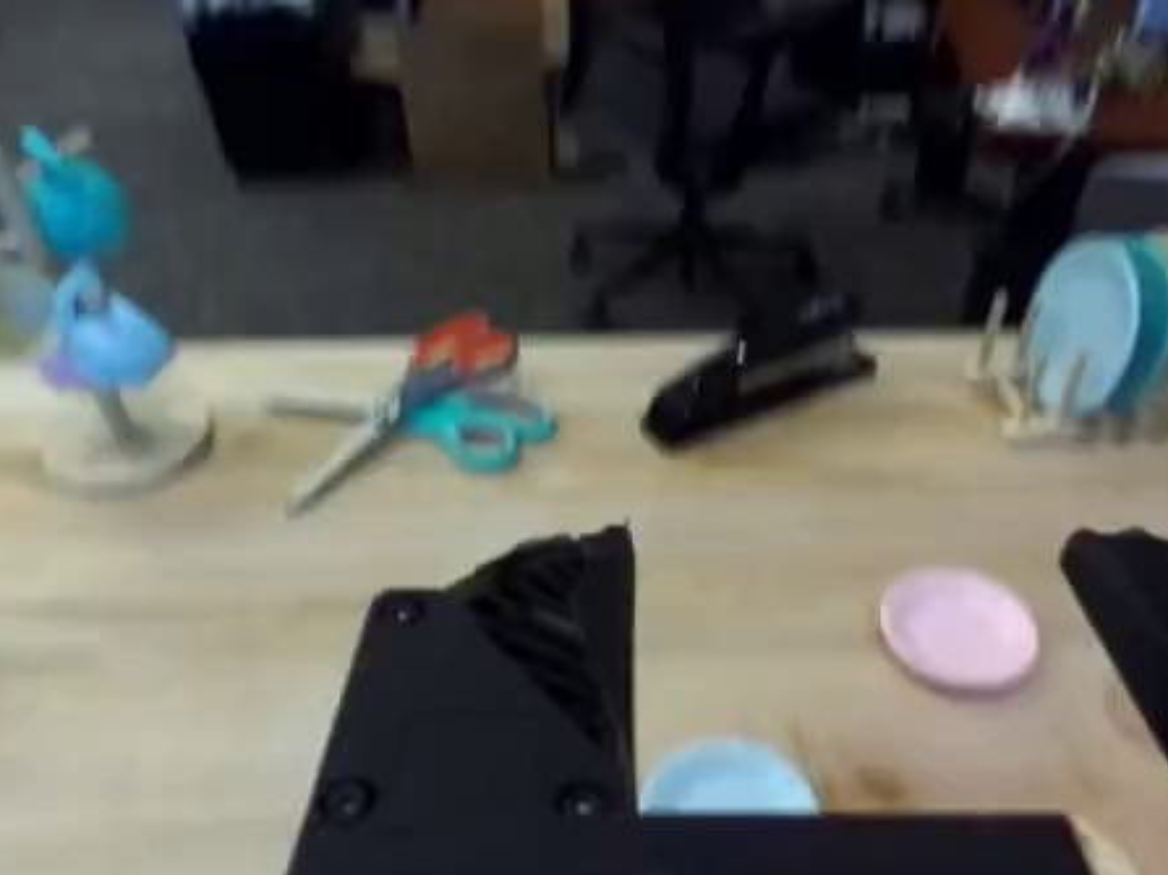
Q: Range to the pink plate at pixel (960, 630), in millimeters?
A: 502 mm
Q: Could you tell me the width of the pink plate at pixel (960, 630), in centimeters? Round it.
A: 8 cm
